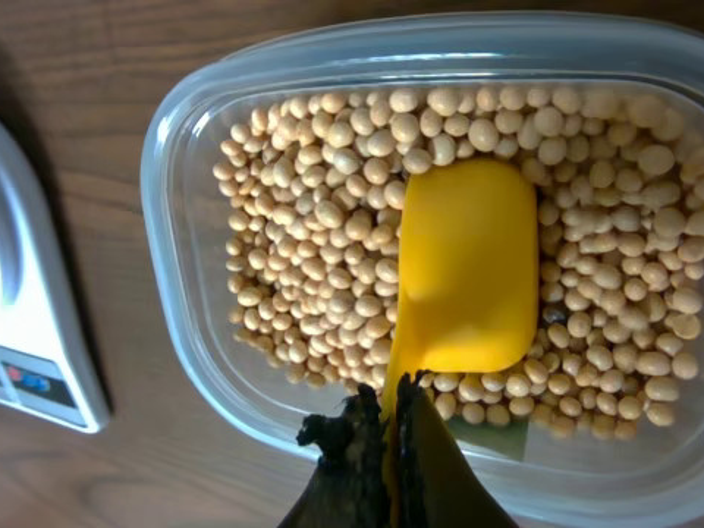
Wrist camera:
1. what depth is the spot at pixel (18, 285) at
10.7 inches.
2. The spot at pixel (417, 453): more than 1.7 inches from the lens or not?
Yep.
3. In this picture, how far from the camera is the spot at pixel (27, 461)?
15.8 inches.
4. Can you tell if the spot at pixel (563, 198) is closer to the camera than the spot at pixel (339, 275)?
Yep.
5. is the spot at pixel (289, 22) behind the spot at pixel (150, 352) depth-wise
Nope.
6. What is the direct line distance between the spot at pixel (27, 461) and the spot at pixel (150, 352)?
8.7 inches.
